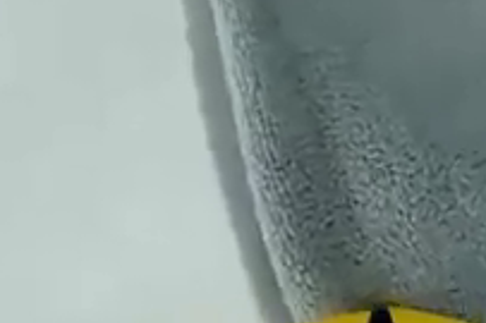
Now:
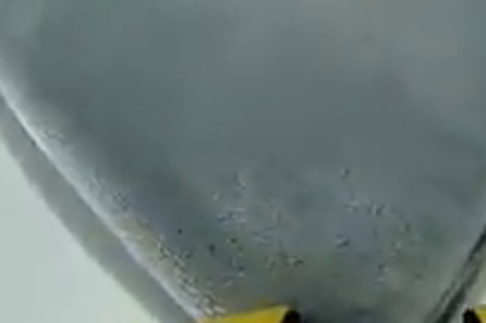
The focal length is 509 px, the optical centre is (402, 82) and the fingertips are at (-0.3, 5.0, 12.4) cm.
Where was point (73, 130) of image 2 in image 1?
[259, 25]
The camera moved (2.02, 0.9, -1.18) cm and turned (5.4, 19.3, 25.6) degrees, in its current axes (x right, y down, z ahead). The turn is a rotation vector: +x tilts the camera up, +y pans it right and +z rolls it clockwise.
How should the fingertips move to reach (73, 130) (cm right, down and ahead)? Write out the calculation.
In image 1: (259, 25)
Lens distortion: too large to triangulate
Estimated depth: about 14.6 cm
Right of the camera: about -11.2 cm
Down from the camera: about 1.6 cm
From the fingertips = (right, down, depth) - fingertips = (-11.2, 1.6, 14.6) - (-0.3, 5.0, 12.4) = (-10.9, -3.4, 2.2) cm
Between the fingers? no
